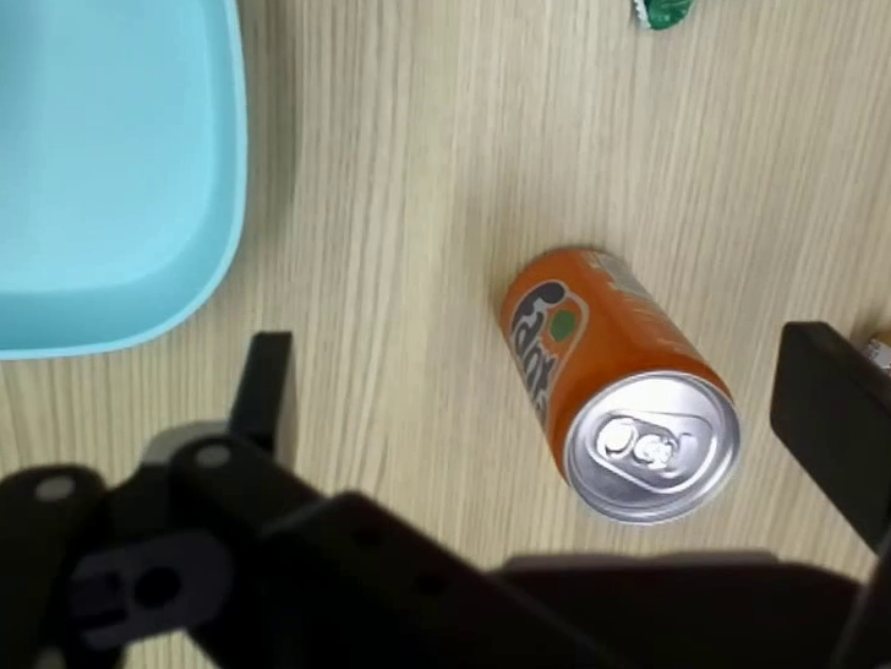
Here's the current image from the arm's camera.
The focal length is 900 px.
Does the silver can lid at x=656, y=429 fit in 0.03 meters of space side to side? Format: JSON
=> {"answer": false}
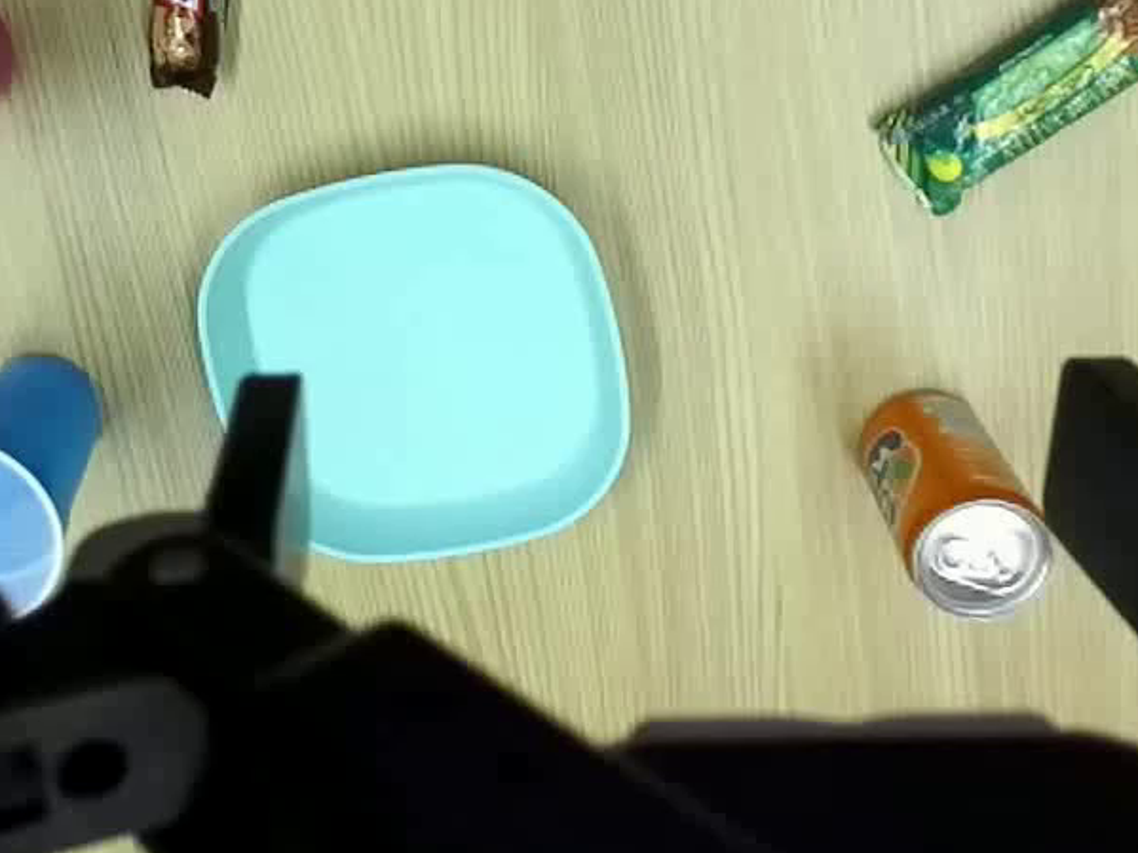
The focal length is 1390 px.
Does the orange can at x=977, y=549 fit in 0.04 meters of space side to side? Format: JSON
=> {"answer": false}
